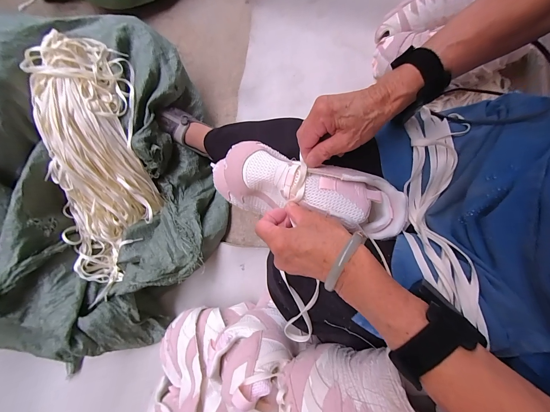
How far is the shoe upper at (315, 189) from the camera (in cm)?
34.7
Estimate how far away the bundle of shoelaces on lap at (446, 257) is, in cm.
32.4
